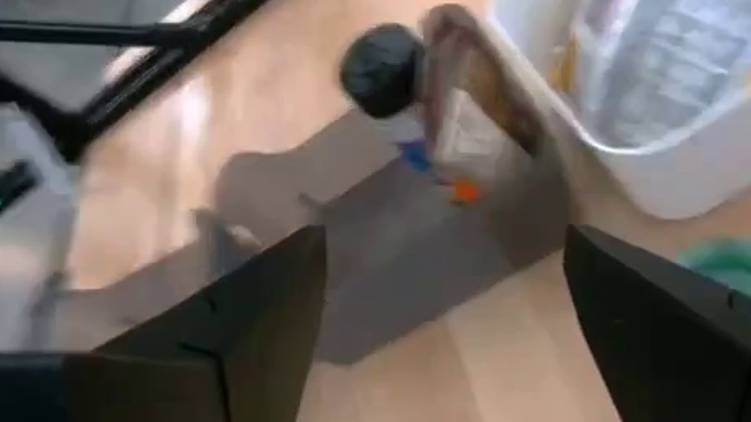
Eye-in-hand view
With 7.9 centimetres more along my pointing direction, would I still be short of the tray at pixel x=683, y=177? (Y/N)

Y

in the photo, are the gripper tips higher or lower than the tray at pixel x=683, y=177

lower

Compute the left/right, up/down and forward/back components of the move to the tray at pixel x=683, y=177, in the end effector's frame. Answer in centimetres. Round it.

11 centimetres to the right, 3 centimetres down, 10 centimetres forward

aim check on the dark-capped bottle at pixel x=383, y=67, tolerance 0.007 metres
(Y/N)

N

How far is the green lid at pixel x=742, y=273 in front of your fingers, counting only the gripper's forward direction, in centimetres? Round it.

approximately 2 centimetres

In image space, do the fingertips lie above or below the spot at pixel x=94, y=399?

above

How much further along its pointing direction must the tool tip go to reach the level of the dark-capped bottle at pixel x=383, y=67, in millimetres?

approximately 155 millimetres

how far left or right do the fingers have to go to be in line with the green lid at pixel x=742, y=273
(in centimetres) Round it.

8 centimetres to the right

